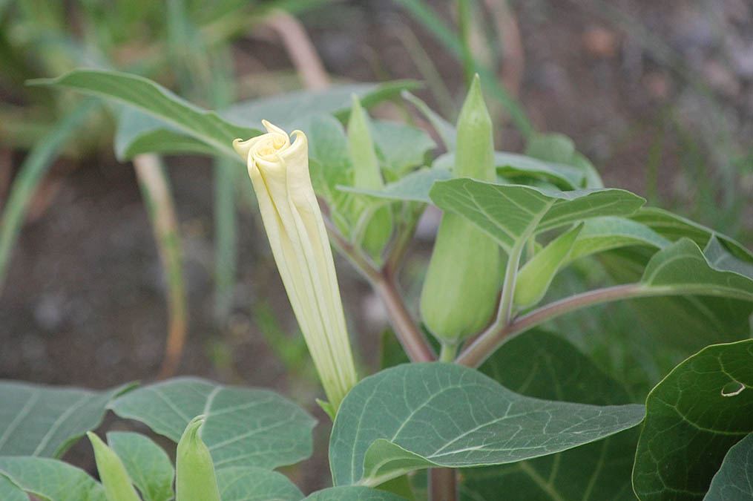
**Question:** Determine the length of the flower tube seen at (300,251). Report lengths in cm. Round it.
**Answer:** It comes to about 10 centimeters.

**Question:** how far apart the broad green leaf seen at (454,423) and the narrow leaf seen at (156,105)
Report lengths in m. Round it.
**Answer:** Somewhere around 0.18 meters.

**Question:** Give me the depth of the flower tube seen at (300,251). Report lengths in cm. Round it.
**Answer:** That's 40 centimeters.

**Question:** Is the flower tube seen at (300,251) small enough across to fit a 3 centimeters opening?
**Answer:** Yep.

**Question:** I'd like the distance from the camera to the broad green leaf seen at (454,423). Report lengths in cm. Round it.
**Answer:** Roughly 41 centimeters.

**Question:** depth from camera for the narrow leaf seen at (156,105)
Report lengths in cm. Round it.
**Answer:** The depth is 47 centimeters.

